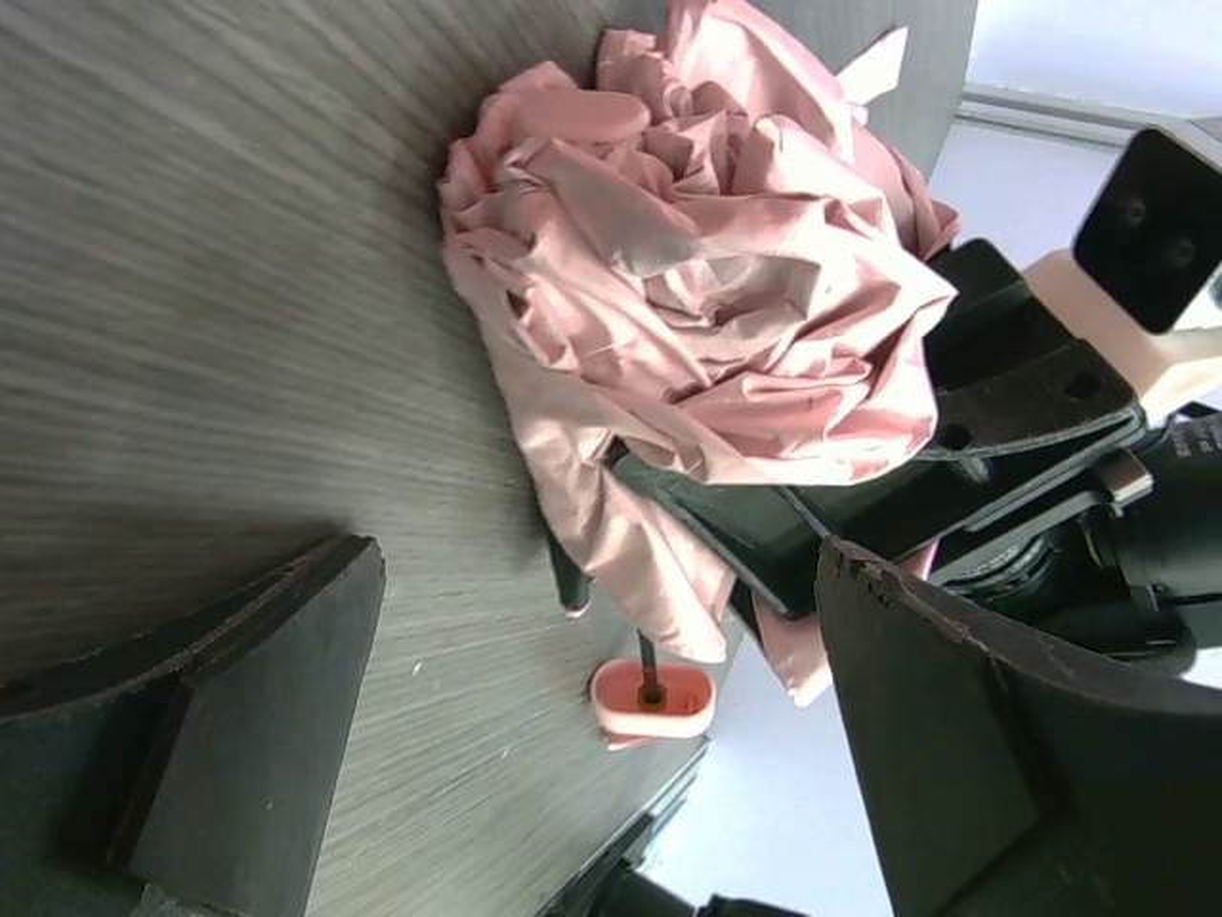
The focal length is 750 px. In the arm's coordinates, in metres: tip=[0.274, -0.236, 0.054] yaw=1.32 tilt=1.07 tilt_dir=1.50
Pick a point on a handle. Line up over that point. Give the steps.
Handle: pixel (652, 696)
Where the gripper would land: (423, 481)
Offset right in the picture ≈ 0.081 m
Offset up in the picture ≈ -0.182 m
Picture right, in the arm's axes = (cos(yaw), sin(yaw)) = (cos(1.32), sin(1.32)) = (0.248, 0.969)
Picture up, in the arm's axes = (-sin(yaw), cos(yaw)) = (-0.969, 0.248)
Move = offset right * picture right + offset up * picture up = 0.081 * (0.248, 0.969) + (-0.182) * (-0.969, 0.248) = (0.196, 0.033) m
New position = tip + move = (0.274, -0.236) + (0.196, 0.033) = (0.470, -0.203) m
Distance to move = sqrt(0.196^2 + 0.033^2) = 0.199 m
Already lined up (within 0.02 m)? 0.199 >= 0.02, so no
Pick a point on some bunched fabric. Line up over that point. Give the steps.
Bunched fabric: pixel (707, 287)
Where the gripper would land: (423, 481)
Offset right in the picture ≈ 0.023 m
Offset up in the picture ≈ 0.049 m
Picture right, in the arm's axes = (cos(yaw), sin(yaw)) = (cos(1.32), sin(1.32)) = (0.248, 0.969)
Picture up, in the arm's axes = (-sin(yaw), cos(yaw)) = (-0.969, 0.248)
Move = offset right * picture right + offset up * picture up = 0.023 * (0.248, 0.969) + 0.049 * (-0.969, 0.248) = (-0.042, 0.034) m
New position = tip + move = (0.274, -0.236) + (-0.042, 0.034) = (0.232, -0.202) m
Distance to move = sqrt((-0.042)^2 + 0.034^2) = 0.054 m
Already lined up (within 0.02 m)? 0.054 >= 0.02, so no
